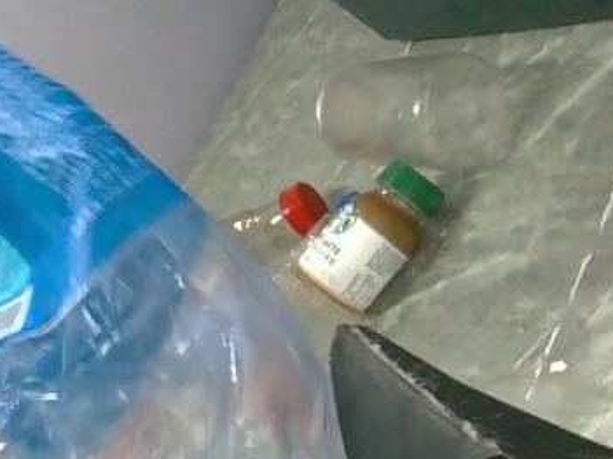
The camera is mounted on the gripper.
What's the distance to the surface at (461, 405) from the camera position?
A. 4.8cm
B. 10.3cm
B. 10.3cm
Pick the nearer of the surface at (184, 320) and the surface at (437, 290).
A. the surface at (437, 290)
B. the surface at (184, 320)
B. the surface at (184, 320)
What's farther from the viewpoint: the surface at (165, 9) or the surface at (177, 351)?
A. the surface at (165, 9)
B. the surface at (177, 351)
A. the surface at (165, 9)
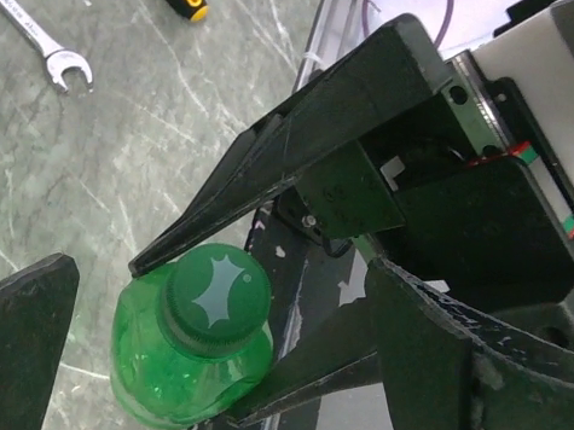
What's the distance to the surface at (187, 295) from the camera position?
A. 7.5cm
B. 13.9cm
C. 4.0cm
D. 2.2cm
B. 13.9cm
Pick the nearer of the surface at (421, 198) and the surface at (46, 192).
A. the surface at (421, 198)
B. the surface at (46, 192)
A. the surface at (421, 198)
What's farther from the viewpoint: the surface at (541, 134) or the surface at (64, 4)?
A. the surface at (64, 4)
B. the surface at (541, 134)
A. the surface at (64, 4)
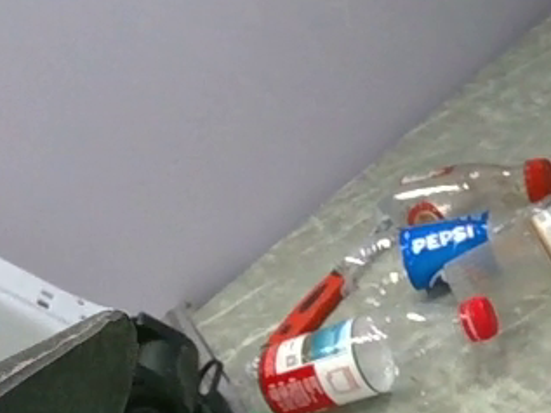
What's the distance to the surface at (13, 271) from the camera position?
A. 32.2cm
B. 52.9cm
B. 52.9cm
Pick the nearer of the surface at (482, 249) and the surface at (317, 117).
A. the surface at (482, 249)
B. the surface at (317, 117)
A. the surface at (482, 249)
